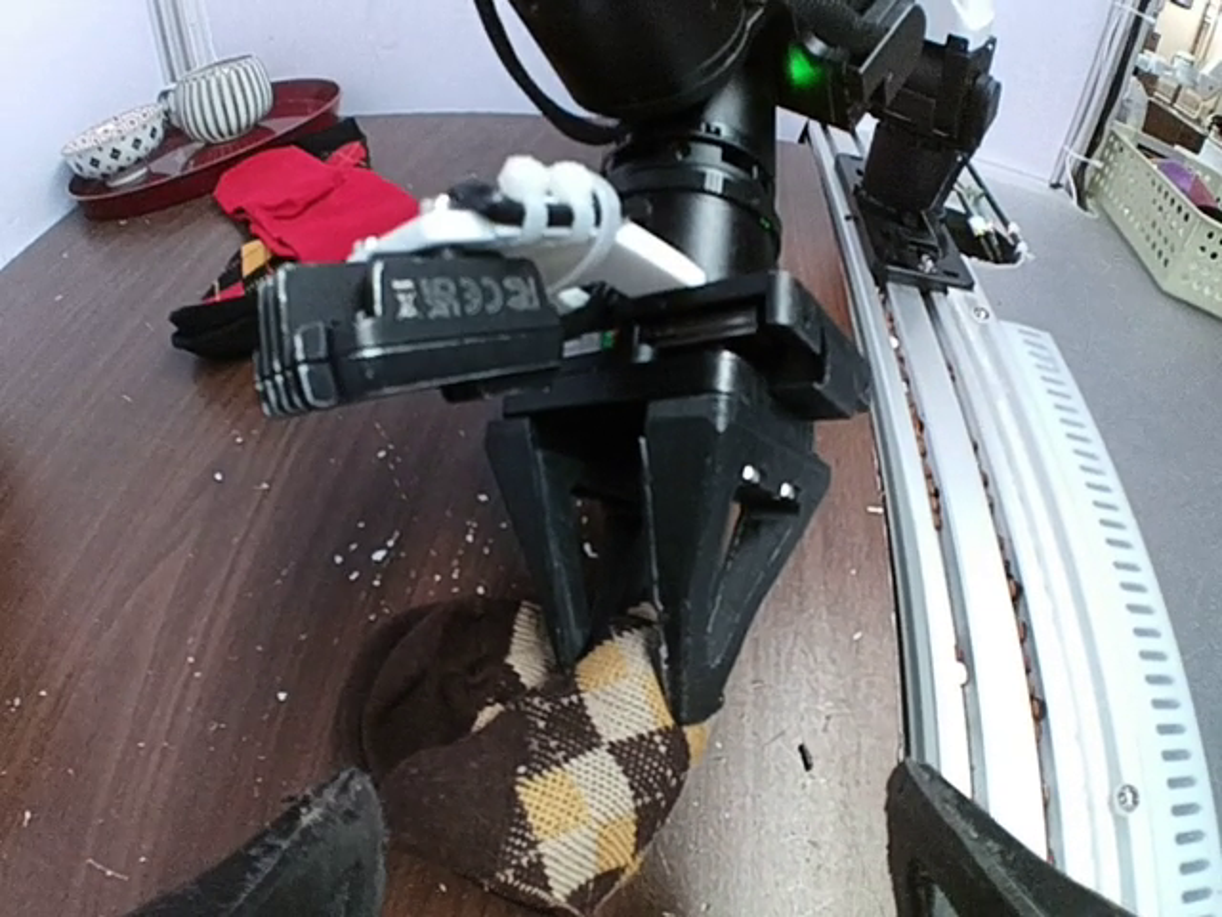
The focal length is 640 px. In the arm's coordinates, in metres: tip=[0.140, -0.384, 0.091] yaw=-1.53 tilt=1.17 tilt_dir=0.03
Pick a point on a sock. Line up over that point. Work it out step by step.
Sock: pixel (531, 778)
Where the gripper would land: (628, 842)
Offset right in the image ~ -0.021 m
Offset up in the image ~ 0.011 m
Image right, in the arm's axes = (cos(yaw), sin(yaw)) = (cos(-1.53), sin(-1.53)) = (0.041, -0.999)
Image up, in the arm's axes = (-sin(yaw), cos(yaw)) = (0.999, 0.041)
Move = offset right * image right + offset up * image up = -0.021 * (0.041, -0.999) + 0.011 * (0.999, 0.041) = (0.010, 0.021) m
Goal = tip + move = (0.140, -0.384) + (0.010, 0.021) = (0.150, -0.363) m
Distance to move = sqrt(0.010**2 + 0.021**2) = 0.023 m
Lined up before moving (within 0.02 m)? 0.023 >= 0.02, so no
